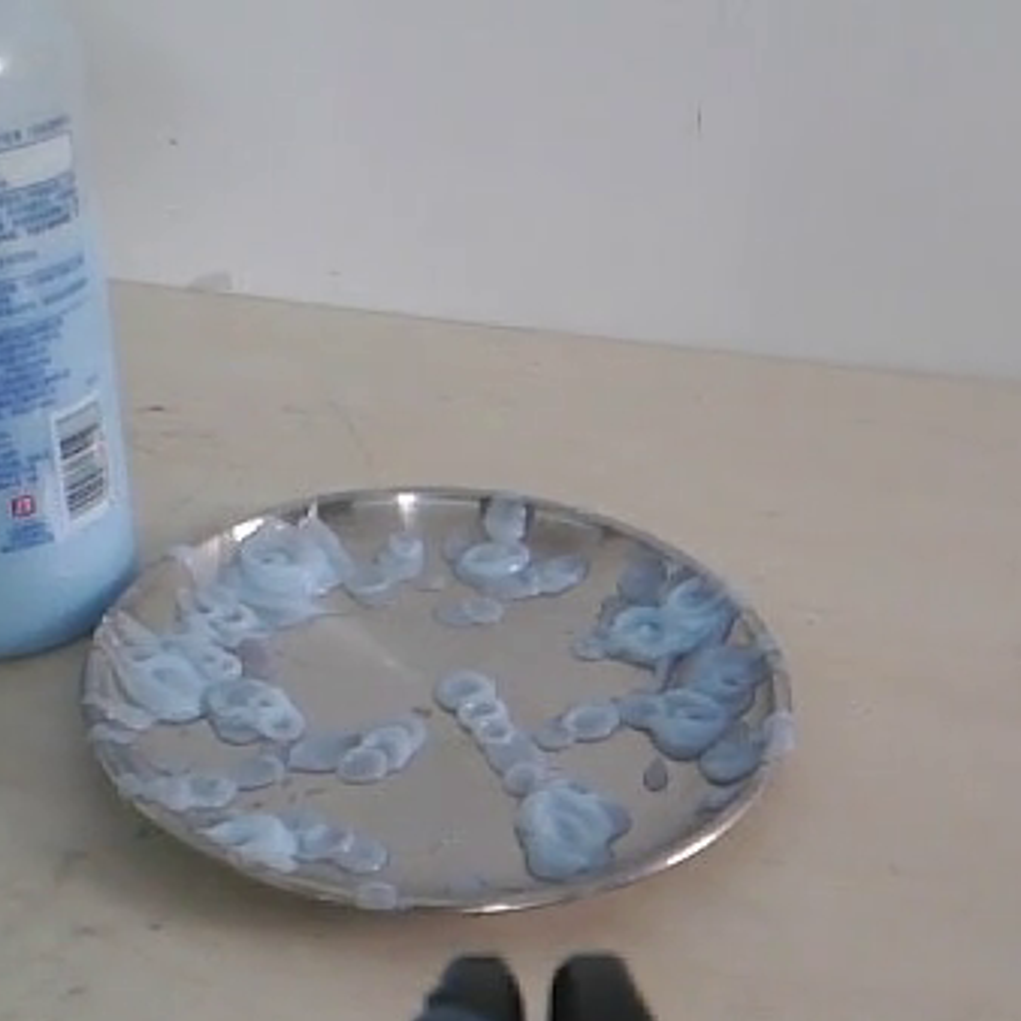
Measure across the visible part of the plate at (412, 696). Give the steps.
Physical span ≈ 19.9 cm
Edges: (83, 700), (789, 700)
Span in the image = 789 - 83 = 706 px
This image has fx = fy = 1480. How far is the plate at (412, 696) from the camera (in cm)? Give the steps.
Depth = focal length · physical span / span in the image = 1480 · 19.9 / 706 = 41.7 cm
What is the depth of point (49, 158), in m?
0.377
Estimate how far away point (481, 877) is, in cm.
37.7
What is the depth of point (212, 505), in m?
0.530
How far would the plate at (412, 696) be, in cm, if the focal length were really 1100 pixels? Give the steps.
Depth = focal length · physical span / span in the image = 1100 · 19.9 / 706 = 31.0 cm
